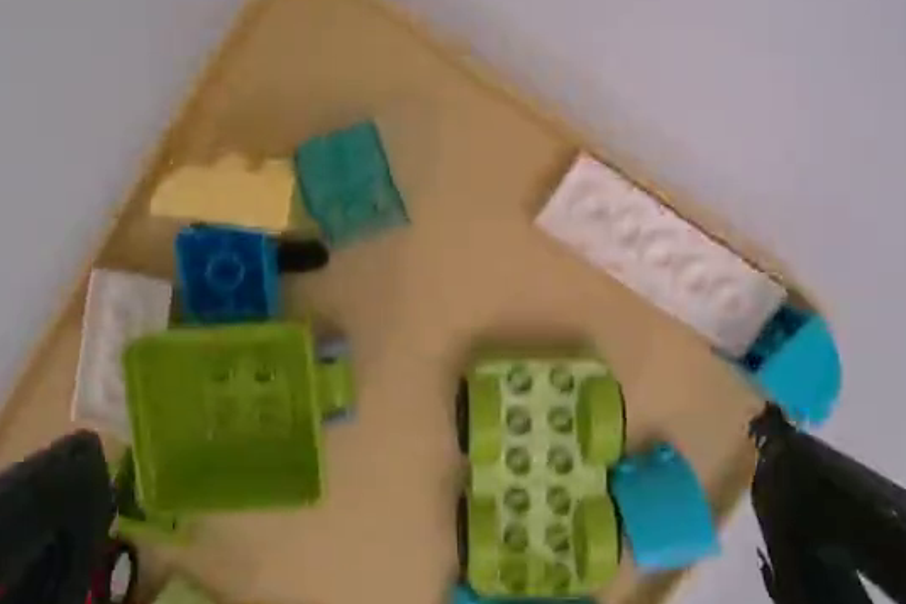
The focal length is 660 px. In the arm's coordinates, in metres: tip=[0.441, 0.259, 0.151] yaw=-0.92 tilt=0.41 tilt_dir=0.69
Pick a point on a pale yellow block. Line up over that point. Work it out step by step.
Pale yellow block: pixel (241, 192)
Spot straight below the gripper: (441, 290)
Offset right in the image ≈ -0.070 m
Offset up in the image ≈ 0.039 m
Image right, in the arm's axes = (cos(yaw), sin(yaw)) = (cos(-0.92), sin(-0.92)) = (0.606, -0.796)
Image up, in the arm's axes = (-sin(yaw), cos(yaw)) = (0.796, 0.606)
Move = offset right * image right + offset up * image up = -0.070 * (0.606, -0.796) + 0.039 * (0.796, 0.606) = (-0.011, 0.079) m
Target = tip + move = (0.441, 0.259) + (-0.011, 0.079) = (0.430, 0.338) m
Length of the move = sqrt((-0.011)^2 + 0.079^2) = 0.080 m
Lined up to begin with (within 0.02 m)? 0.080 >= 0.02, so no
